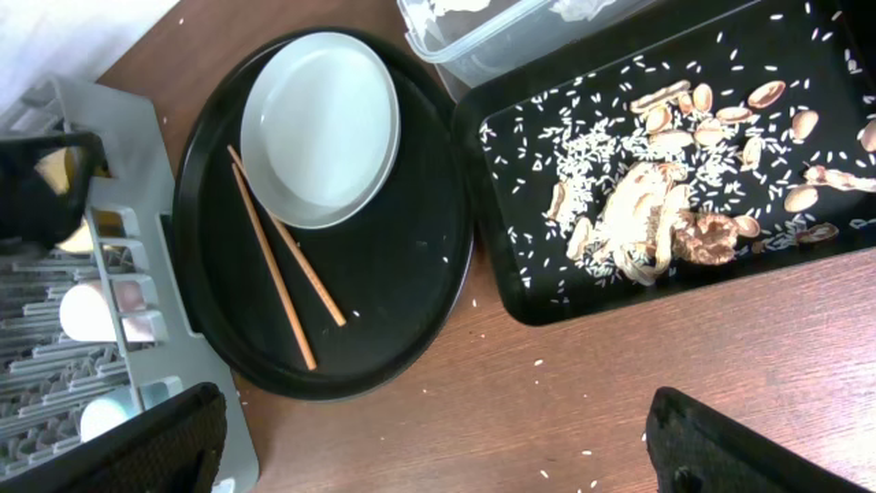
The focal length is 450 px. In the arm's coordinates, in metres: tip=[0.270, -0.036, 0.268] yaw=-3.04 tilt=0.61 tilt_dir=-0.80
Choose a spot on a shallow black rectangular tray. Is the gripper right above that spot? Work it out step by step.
Shallow black rectangular tray: at (671, 34)
Where the gripper would land: (573, 303)
Gap right in the picture: about 0.070 m
Gap up in the picture: about 0.198 m
Picture right, in the arm's axes = (cos(yaw), sin(yaw)) = (cos(-3.04), sin(-3.04)) = (-0.995, -0.101)
Picture up, in the arm's axes = (-sin(yaw), cos(yaw)) = (0.101, -0.995)
Move = gap right * picture right + gap up * picture up = 0.070 * (-0.995, -0.101) + 0.198 * (0.101, -0.995) = (-0.050, -0.204) m
New position = tip + move = (0.270, -0.036) + (-0.050, -0.204) = (0.220, -0.240) m
Length of the move = sqrt((-0.050)^2 + (-0.204)^2) = 0.210 m
Lined up (within 0.02 m)? 0.210 >= 0.02, so no
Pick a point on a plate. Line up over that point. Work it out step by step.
Plate: at (320, 114)
Where the gripper would land: (573, 303)
Gap right in the picture: about -0.243 m
Gap up in the picture: about 0.178 m
Picture right, in the arm's axes = (cos(yaw), sin(yaw)) = (cos(-3.04), sin(-3.04)) = (-0.995, -0.101)
Picture up, in the arm's axes = (-sin(yaw), cos(yaw)) = (0.101, -0.995)
Move = gap right * picture right + gap up * picture up = -0.243 * (-0.995, -0.101) + 0.178 * (0.101, -0.995) = (0.260, -0.153) m
New position = tip + move = (0.270, -0.036) + (0.260, -0.153) = (0.530, -0.189) m
Length of the move = sqrt(0.260^2 + (-0.153)^2) = 0.302 m
Lined up before moving (within 0.02 m)? 0.302 >= 0.02, so no
